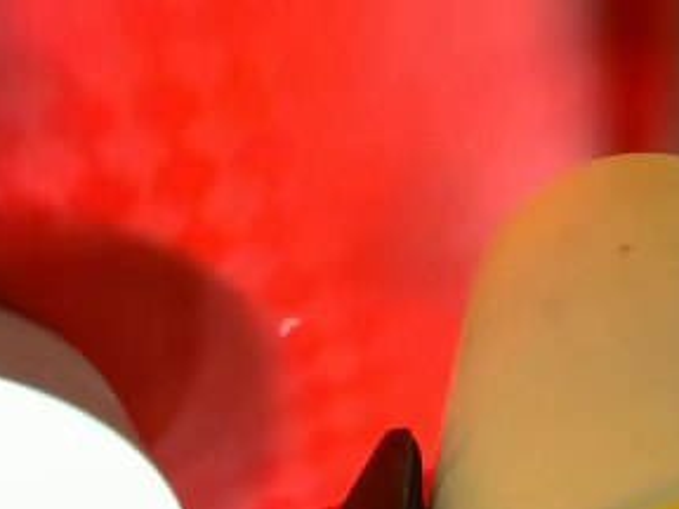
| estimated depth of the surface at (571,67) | 17.9 centimeters |
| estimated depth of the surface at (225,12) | 15.4 centimeters |
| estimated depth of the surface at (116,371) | 18.5 centimeters |
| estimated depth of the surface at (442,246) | 19.3 centimeters |
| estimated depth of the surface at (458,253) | 19.5 centimeters |
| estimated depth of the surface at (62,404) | 14.1 centimeters |
